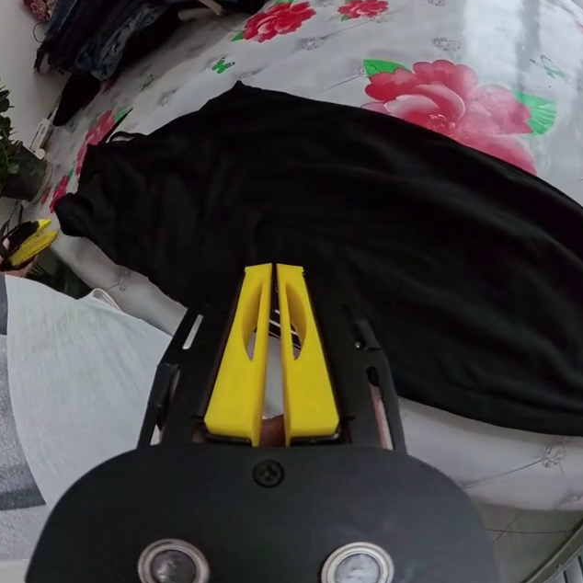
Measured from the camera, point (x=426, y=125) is 19.9 centimetres away.
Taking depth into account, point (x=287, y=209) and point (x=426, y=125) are 16.2 centimetres apart.
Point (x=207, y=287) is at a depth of 24.6 centimetres.
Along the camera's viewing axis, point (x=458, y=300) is 17.7 centimetres out.
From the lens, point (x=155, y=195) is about 28.3 centimetres away.
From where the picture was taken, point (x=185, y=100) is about 32.8 centimetres away.
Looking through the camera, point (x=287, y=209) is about 23.4 centimetres away.
